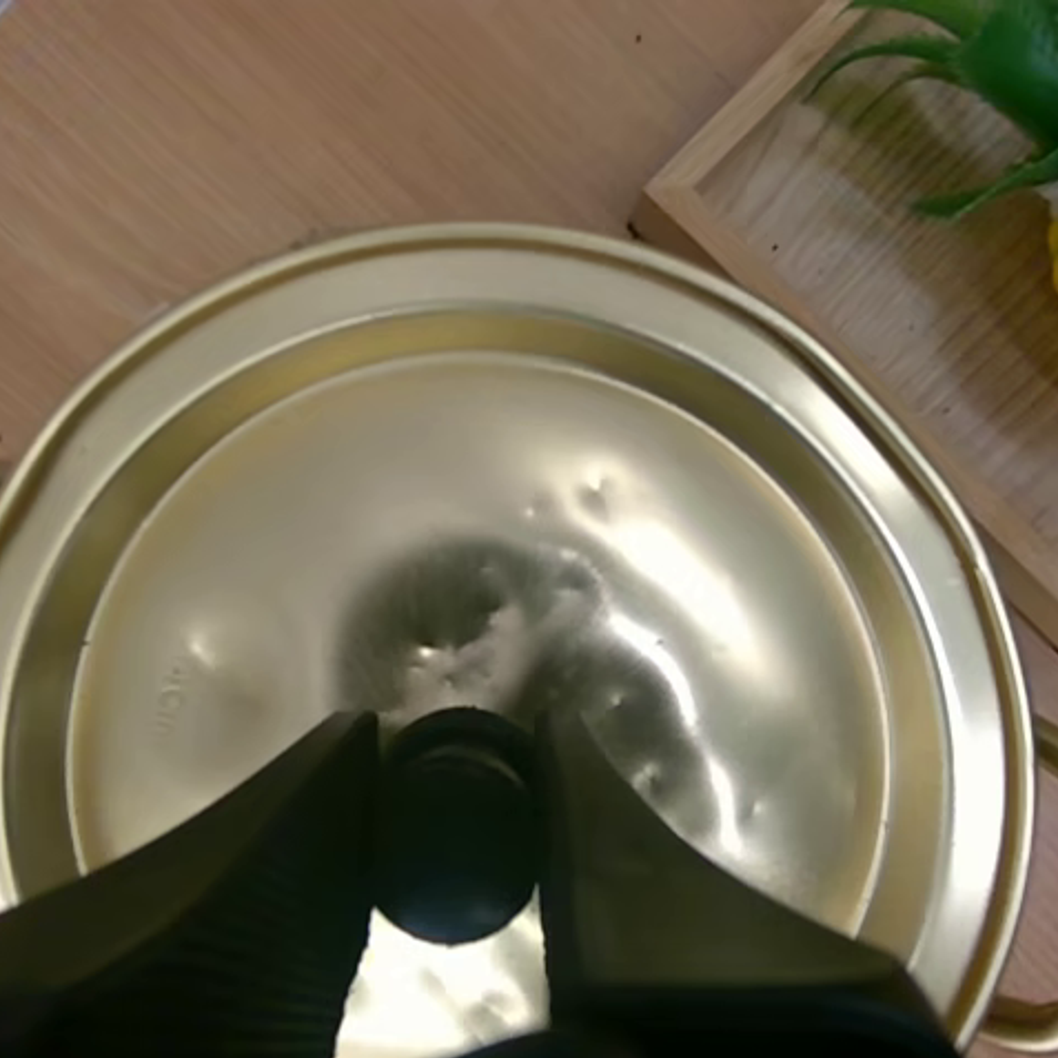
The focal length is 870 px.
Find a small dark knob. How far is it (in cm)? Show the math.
Position in the image: (458, 828)
Edge pixels: (458, 708), (458, 943)
Span in pixels = 943 − 708 = 235 px
Physical span ≈ 3.1 cm
Depth = focal length × physical span / span in pixels = 870 × 3.1 / 235 = 11.5 cm
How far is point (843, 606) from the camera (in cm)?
14.1
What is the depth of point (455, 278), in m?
0.133
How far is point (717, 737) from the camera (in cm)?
14.1
